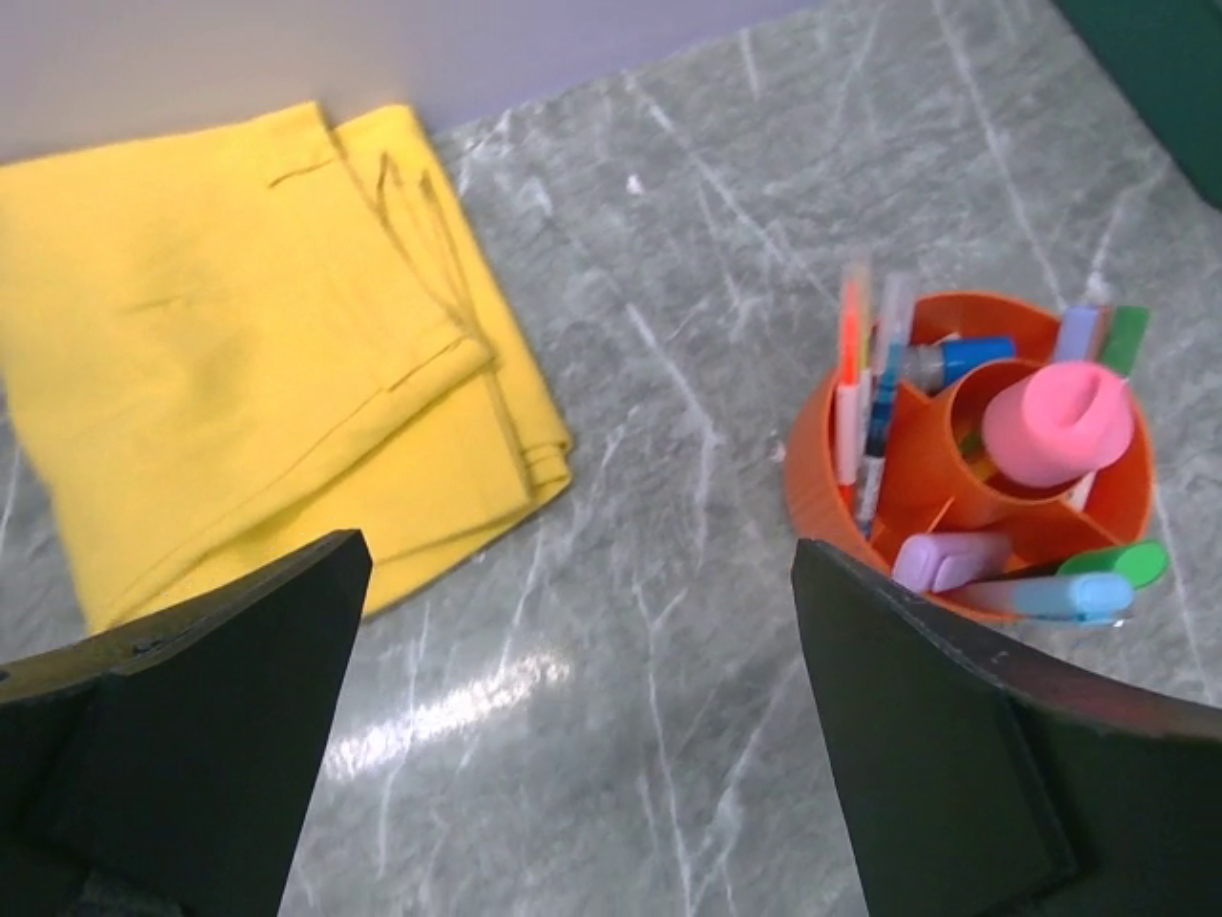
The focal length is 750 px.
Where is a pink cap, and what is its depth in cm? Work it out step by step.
Position in the image: (1062, 421)
Edges: (1038, 371), (1079, 474)
Apparent size = √((1079 - 1038)² + (474 - 371)²) = 111 px
Actual size ≈ 4.0 cm
Depth = focal length × actual size / apparent size = 750 × 4.0 / 111 = 27.0 cm
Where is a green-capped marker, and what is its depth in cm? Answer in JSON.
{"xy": [1138, 562], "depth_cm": 27.6}
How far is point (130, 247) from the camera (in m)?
0.396
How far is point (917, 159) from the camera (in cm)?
48.7
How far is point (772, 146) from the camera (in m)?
0.488
